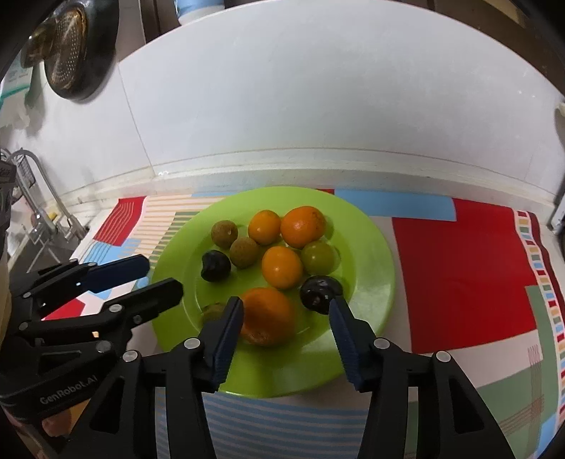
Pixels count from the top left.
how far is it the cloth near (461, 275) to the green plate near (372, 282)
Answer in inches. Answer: Straight line: 4.2 in.
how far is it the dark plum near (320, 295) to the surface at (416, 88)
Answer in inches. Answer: Straight line: 9.0 in.
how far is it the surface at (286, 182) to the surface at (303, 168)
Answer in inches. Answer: Straight line: 1.1 in.
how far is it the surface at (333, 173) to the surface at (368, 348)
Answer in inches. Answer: Straight line: 8.2 in.
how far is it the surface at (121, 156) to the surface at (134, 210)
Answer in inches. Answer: Straight line: 4.0 in.
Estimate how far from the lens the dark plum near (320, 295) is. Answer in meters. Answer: 0.143 m.
